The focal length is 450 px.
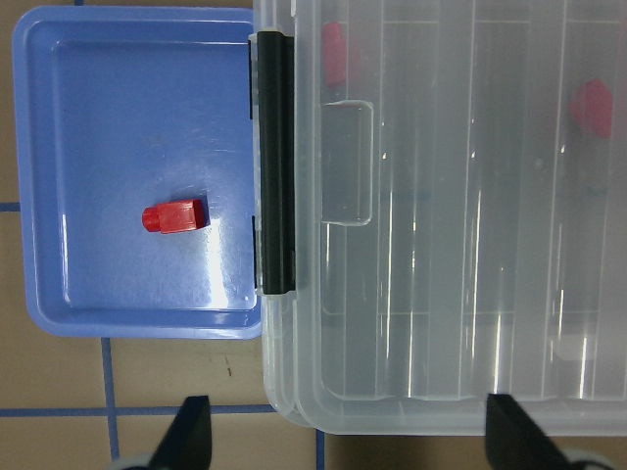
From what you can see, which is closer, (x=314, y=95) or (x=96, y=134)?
(x=314, y=95)

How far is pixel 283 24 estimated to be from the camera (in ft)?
1.01

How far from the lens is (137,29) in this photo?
0.45m

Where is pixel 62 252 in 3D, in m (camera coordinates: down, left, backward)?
(0.019, 0.278, -0.492)

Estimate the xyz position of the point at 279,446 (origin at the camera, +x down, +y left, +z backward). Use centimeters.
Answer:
(24.4, 4.4, -52.0)

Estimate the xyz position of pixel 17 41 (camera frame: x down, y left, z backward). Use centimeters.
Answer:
(-19.2, 29.9, -44.7)

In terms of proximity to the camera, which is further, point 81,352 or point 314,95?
point 81,352

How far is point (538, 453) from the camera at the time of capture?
0.364ft

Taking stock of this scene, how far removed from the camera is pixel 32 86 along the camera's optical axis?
1.500 feet

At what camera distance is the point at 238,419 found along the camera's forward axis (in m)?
0.52

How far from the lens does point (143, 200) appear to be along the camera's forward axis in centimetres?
48.7

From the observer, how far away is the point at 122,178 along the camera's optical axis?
48.5cm

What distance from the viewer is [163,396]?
1.686 feet

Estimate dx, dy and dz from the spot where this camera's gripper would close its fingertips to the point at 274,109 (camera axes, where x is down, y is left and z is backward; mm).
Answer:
(-143, 41, -146)

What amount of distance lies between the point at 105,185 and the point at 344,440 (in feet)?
1.27

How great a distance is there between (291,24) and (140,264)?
31.1 centimetres

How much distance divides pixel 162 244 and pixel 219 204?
0.254ft

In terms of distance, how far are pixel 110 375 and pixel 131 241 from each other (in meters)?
0.16

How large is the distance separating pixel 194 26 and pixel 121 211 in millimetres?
205

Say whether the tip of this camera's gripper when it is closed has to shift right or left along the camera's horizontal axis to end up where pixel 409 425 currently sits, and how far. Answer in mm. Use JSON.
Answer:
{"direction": "right", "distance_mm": 55}

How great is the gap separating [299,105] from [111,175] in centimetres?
27.2

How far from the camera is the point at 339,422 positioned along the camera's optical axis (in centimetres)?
32.7

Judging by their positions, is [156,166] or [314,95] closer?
[314,95]

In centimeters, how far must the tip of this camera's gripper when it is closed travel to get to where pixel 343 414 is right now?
18.5

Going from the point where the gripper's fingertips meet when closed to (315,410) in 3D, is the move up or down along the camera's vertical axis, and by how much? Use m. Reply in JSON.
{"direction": "down", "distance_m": 0.071}
